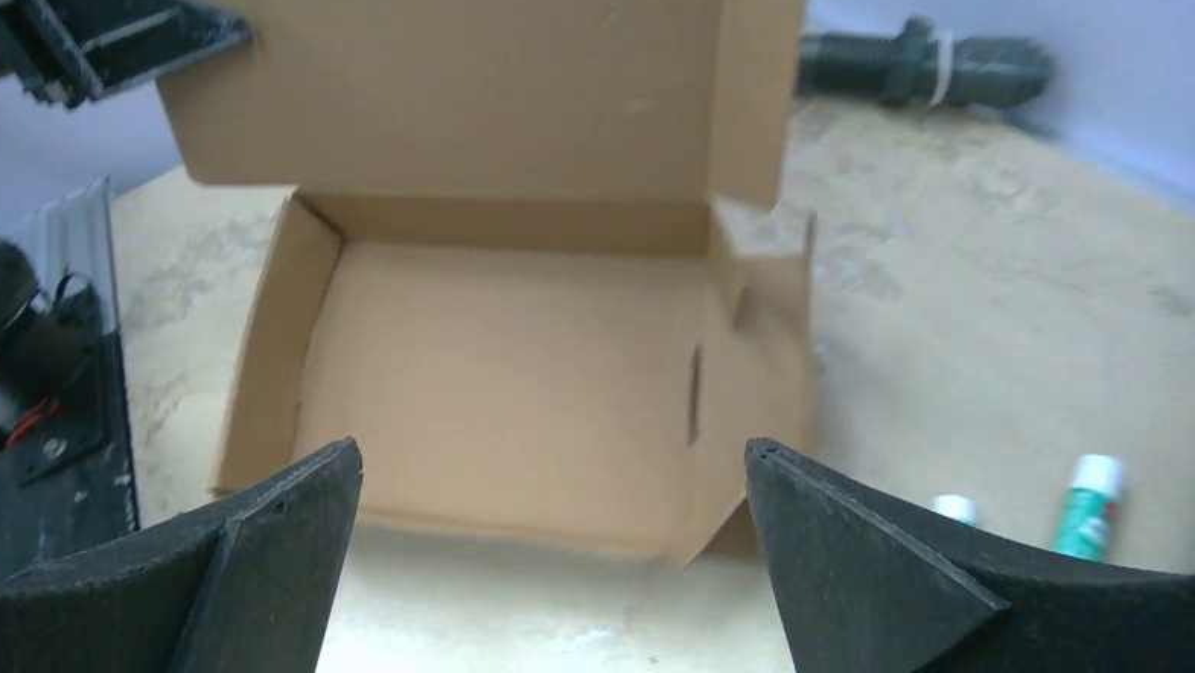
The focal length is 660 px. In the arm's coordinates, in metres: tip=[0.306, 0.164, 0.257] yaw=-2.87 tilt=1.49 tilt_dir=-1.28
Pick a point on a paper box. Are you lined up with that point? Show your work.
Paper box: pixel (510, 101)
Going straight down, the gripper lands at: (654, 659)
Offset right in the picture ≈ -0.040 m
Offset up in the picture ≈ 0.243 m
Picture right, in the arm's axes = (cos(yaw), sin(yaw)) = (cos(-2.87), sin(-2.87)) = (-0.963, -0.268)
Picture up, in the arm's axes = (-sin(yaw), cos(yaw)) = (0.268, -0.963)
Move = offset right * picture right + offset up * picture up = -0.040 * (-0.963, -0.268) + 0.243 * (0.268, -0.963) = (0.104, -0.223) m
Goal = tip + move = (0.306, 0.164) + (0.104, -0.223) = (0.410, -0.059) m
Length of the move = sqrt(0.104^2 + (-0.223)^2) = 0.246 m
Lined up (within 0.02 m)? 0.246 >= 0.02, so no
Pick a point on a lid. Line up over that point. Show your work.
Lid: pixel (480, 70)
Going straight down, the gripper lands at: (654, 659)
Offset right in the picture ≈ -0.053 m
Offset up in the picture ≈ 0.249 m
Picture right, in the arm's axes = (cos(yaw), sin(yaw)) = (cos(-2.87), sin(-2.87)) = (-0.963, -0.268)
Picture up, in the arm's axes = (-sin(yaw), cos(yaw)) = (0.268, -0.963)
Move = offset right * picture right + offset up * picture up = -0.053 * (-0.963, -0.268) + 0.249 * (0.268, -0.963) = (0.118, -0.226) m
Goal = tip + move = (0.306, 0.164) + (0.118, -0.226) = (0.424, -0.062) m
Length of the move = sqrt(0.118^2 + (-0.226)^2) = 0.255 m
Lined up before moving (within 0.02 m)? 0.255 >= 0.02, so no
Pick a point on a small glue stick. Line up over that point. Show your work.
Small glue stick: pixel (1089, 512)
Going straight down, the gripper lands at: (654, 659)
Offset right in the picture ≈ 0.218 m
Offset up in the picture ≈ 0.050 m
Picture right, in the arm's axes = (cos(yaw), sin(yaw)) = (cos(-2.87), sin(-2.87)) = (-0.963, -0.268)
Picture up, in the arm's axes = (-sin(yaw), cos(yaw)) = (0.268, -0.963)
Move = offset right * picture right + offset up * picture up = 0.218 * (-0.963, -0.268) + 0.050 * (0.268, -0.963) = (-0.197, -0.107) m
Goal = tip + move = (0.306, 0.164) + (-0.197, -0.107) = (0.109, 0.057) m
Length of the move = sqrt((-0.197)^2 + (-0.107)^2) = 0.224 m
Lined up before moving (within 0.02 m)? 0.224 >= 0.02, so no
